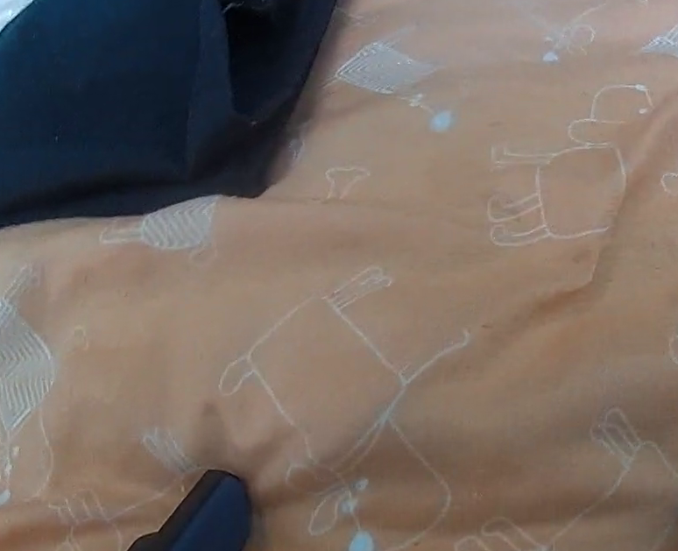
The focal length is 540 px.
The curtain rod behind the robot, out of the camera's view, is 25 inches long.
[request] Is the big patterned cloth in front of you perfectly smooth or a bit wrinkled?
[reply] A bit wrinkled
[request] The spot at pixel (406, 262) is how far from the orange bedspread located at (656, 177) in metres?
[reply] Close to 0.063 m.
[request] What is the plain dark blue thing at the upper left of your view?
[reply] A piece of navy cloth
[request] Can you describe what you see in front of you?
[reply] I see a printed fabric spread out beneath me, with simple pale line drawings of animals on it. A piece of dark navy cloth lies across the upper left corner. A dark, rounded-tipped object, probably part of my gripper, pokes in at the bottom edge.
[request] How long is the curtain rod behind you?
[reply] 25 inches
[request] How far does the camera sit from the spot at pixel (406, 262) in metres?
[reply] Close to 0.117 m.
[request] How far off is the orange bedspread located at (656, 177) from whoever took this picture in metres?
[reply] The orange bedspread located at (656, 177) sits about 0.110 m away.
